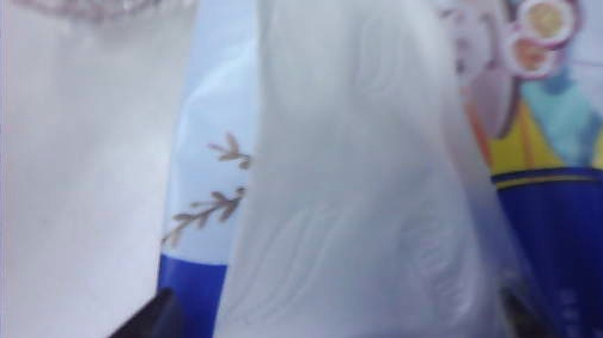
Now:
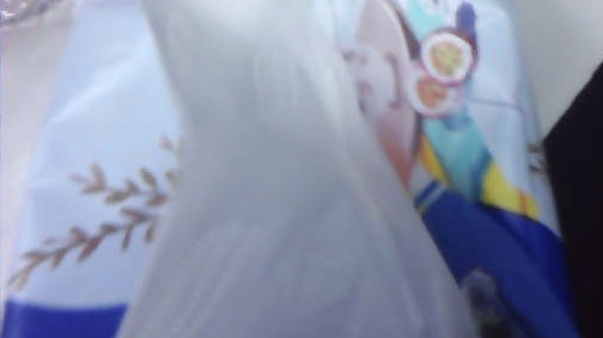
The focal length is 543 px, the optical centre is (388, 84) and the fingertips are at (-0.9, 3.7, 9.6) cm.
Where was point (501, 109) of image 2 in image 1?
out of view
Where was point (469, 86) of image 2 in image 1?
[573, 48]
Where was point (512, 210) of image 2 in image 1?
out of view
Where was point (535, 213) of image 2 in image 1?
out of view
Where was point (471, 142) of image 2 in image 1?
[578, 105]
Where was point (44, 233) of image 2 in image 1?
[190, 197]
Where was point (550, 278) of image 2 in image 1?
out of view
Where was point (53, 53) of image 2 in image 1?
[171, 38]
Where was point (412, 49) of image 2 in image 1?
[508, 11]
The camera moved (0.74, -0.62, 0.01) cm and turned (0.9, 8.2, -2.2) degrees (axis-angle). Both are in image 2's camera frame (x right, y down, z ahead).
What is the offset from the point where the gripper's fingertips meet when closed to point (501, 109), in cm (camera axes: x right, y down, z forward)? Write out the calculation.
Same point in image 1: out of view, so can't triangulate
Estimated depth ≈ 11.2 cm
Right of the camera = (x - centre x) · depth / focal length = (501 - 388) · 11.2 / 543 = 2.3 cm
Down from the camera = (y - centre y) · depth / focal length = (109 - 84) · 11.2 / 543 = 0.5 cm
From the fingertips = (right, down, depth) - fingertips = (2.3, 0.5, 11.2) - (-0.9, 3.7, 9.6) = (3.2, -3.2, 1.6) cm
Between the fingers? no
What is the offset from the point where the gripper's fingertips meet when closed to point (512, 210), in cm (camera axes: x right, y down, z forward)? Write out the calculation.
Same point in image 1: out of view, so can't triangulate
Estimated depth ≈ 10.3 cm
Right of the camera = (x - centre x) · depth / focal length = (512 - 388) · 10.3 / 543 = 2.4 cm
Down from the camera = (y - centre y) · depth / focal length = (210 - 84) · 10.3 / 543 = 2.4 cm
From the fingertips = (right, down, depth) - fingertips = (2.4, 2.4, 10.3) - (-0.9, 3.7, 9.6) = (3.3, -1.3, 0.7) cm
Between the fingers? maybe
